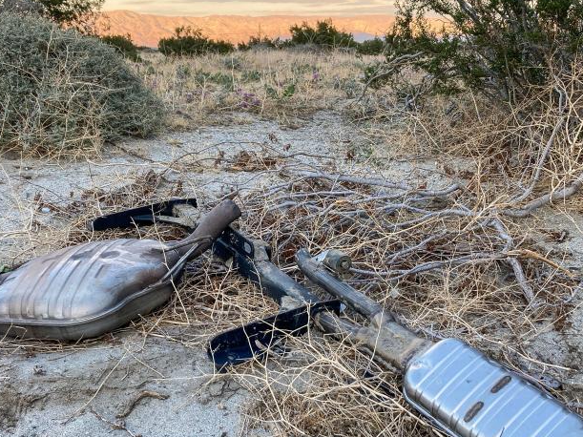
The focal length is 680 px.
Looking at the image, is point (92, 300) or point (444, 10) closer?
point (92, 300)

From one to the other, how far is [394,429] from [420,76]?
639cm

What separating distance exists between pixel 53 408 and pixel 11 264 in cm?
141

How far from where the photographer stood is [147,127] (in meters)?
6.26

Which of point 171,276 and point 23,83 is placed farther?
point 23,83

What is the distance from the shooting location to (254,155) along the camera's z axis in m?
5.38

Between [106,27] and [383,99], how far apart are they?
602 cm

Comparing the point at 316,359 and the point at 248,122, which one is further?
the point at 248,122

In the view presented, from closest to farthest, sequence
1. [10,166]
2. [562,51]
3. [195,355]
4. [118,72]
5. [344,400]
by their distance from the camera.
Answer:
[344,400]
[195,355]
[562,51]
[10,166]
[118,72]

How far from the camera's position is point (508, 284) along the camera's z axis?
125 inches

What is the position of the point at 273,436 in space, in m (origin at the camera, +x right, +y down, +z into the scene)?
(-0.06, 0.71, 2.21)

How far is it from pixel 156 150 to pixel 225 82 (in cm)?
288

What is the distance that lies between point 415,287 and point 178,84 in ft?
19.7

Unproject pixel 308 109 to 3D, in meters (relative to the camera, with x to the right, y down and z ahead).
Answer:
(0.19, -1.22, 7.57)

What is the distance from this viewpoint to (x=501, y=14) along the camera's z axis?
496 cm

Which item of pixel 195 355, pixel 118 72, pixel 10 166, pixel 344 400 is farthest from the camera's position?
pixel 118 72

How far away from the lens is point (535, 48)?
481 cm

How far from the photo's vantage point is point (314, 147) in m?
5.91

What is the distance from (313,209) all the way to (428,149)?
6.42ft

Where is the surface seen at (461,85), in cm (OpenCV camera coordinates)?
(160, -125, 630)

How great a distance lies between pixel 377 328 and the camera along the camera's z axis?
252 centimetres

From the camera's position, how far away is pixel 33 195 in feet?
15.5

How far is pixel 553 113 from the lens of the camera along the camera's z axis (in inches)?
177
